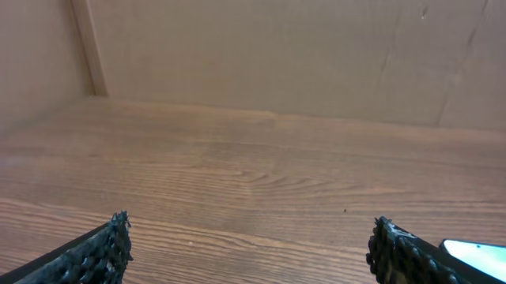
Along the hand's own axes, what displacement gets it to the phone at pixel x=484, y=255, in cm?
Right 24.6 cm; down 15.6 cm; forward 12.0 cm.

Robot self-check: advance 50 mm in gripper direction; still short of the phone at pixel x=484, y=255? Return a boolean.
True

